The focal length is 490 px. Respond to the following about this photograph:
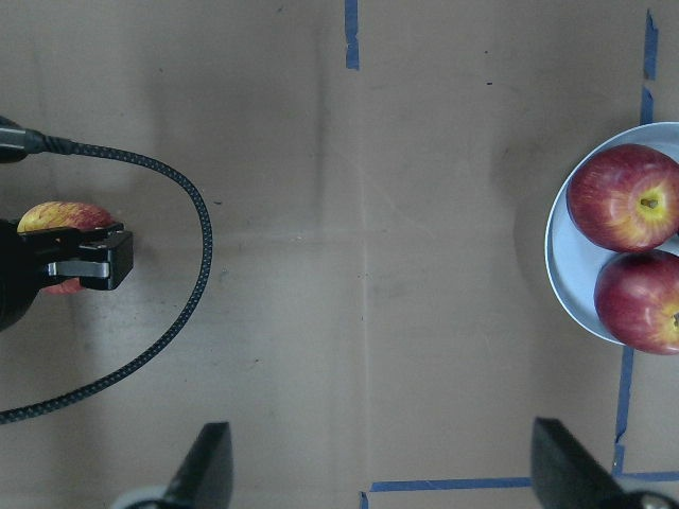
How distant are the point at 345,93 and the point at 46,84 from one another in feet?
0.778

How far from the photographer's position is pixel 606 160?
0.347 m

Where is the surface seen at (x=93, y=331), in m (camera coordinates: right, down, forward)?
(-0.215, 0.065, 0.427)

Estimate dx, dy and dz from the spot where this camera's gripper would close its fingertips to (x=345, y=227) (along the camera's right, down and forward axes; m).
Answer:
(-0.008, -0.082, 0.250)

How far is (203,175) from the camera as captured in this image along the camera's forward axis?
40.3 cm

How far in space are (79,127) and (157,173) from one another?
7.1 cm

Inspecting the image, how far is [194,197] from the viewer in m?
0.406

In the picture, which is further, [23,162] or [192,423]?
[192,423]

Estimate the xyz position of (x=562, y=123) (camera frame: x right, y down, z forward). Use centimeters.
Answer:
(17.8, -10.6, 39.4)

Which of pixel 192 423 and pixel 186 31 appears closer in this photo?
pixel 186 31

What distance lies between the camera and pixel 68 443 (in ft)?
1.464

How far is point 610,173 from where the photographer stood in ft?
1.118

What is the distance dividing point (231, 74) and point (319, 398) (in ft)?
0.929

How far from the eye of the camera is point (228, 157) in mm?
400

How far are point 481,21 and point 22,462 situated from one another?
55.1 centimetres

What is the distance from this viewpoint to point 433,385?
0.438 m

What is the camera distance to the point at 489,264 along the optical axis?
0.417m

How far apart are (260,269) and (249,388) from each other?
0.109 metres

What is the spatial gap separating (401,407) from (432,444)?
0.154 ft

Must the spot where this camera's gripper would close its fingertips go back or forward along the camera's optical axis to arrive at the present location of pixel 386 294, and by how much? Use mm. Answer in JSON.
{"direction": "forward", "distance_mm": 261}

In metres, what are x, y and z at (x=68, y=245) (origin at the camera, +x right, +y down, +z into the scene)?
(-0.174, -0.007, 0.314)

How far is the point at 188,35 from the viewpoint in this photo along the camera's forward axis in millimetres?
382

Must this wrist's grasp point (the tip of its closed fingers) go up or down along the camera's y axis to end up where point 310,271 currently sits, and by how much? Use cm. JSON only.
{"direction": "up", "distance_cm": 4.4}

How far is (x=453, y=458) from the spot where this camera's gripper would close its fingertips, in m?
0.332
